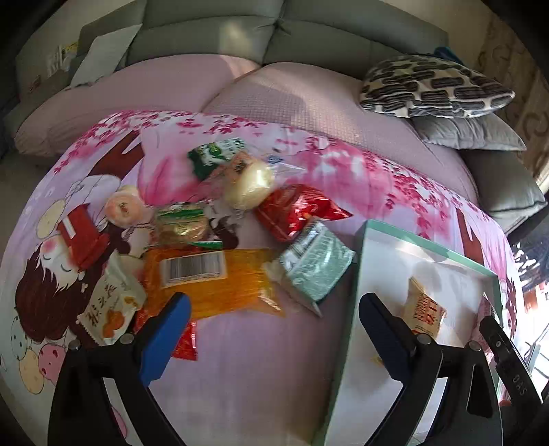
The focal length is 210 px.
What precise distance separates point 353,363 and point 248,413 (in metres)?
0.102

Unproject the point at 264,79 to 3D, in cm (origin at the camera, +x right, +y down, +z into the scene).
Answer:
(-2.2, -39.6, 42.3)

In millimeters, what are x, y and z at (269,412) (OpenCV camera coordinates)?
(-3, 146, 128)

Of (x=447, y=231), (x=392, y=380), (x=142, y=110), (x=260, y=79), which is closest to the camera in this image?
(x=392, y=380)

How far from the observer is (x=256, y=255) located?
160mm

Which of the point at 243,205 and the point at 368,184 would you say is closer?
the point at 243,205

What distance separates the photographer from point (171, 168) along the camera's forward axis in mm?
235

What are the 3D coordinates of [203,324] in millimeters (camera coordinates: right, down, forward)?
(-59, 75, 161)

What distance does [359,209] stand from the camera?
24.5cm

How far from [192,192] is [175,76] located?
53.0cm

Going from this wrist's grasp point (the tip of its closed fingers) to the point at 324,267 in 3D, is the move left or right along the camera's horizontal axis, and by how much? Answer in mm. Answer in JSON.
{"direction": "right", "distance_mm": 42}

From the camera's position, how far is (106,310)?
0.424 ft

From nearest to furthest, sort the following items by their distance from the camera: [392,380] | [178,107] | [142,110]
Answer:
[392,380] → [142,110] → [178,107]

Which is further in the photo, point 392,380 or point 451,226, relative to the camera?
point 451,226

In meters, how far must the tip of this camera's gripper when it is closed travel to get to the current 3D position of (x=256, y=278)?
0.022

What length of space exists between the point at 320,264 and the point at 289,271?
2.8cm

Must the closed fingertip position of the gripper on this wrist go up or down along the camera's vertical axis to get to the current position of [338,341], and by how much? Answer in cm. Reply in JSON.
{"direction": "down", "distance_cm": 6.0}

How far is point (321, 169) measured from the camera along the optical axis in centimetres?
27.0

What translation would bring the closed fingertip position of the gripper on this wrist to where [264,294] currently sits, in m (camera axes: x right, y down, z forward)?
(-0.007, 0.008, 0.017)

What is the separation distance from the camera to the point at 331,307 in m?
0.182

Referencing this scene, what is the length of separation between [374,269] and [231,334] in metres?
0.155

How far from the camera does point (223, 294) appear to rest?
0.453 ft

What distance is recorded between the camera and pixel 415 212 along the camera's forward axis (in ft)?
0.848

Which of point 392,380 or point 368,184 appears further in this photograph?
point 368,184

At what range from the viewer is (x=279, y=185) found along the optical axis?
0.212m

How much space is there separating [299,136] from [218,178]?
17.2 cm

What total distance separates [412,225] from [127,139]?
0.451m
